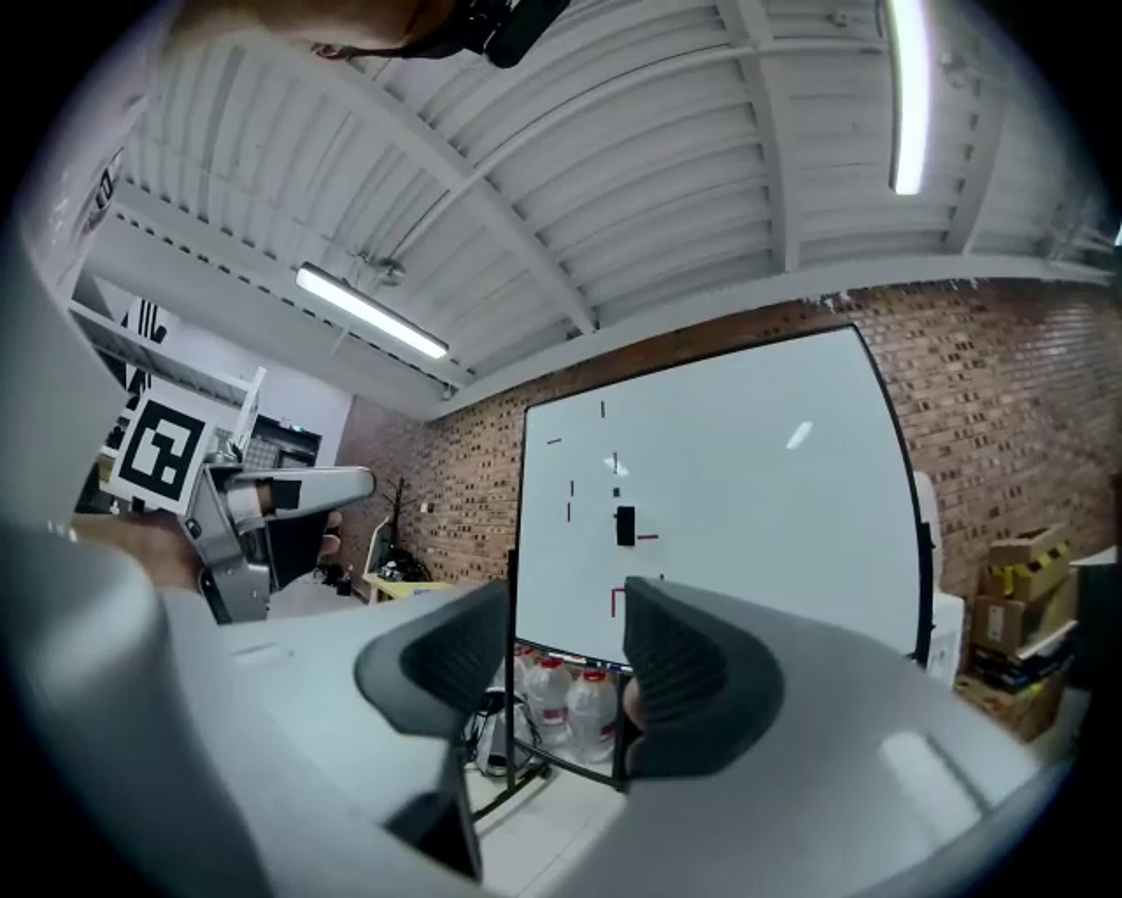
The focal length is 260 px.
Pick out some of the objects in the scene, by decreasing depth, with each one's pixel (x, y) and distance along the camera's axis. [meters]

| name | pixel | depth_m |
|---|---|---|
| fluorescent ceiling light | [430, 342] | 1.793 |
| yellow table | [395, 590] | 1.584 |
| black whiteboard eraser | [624, 516] | 0.741 |
| large whiteboard | [775, 476] | 0.551 |

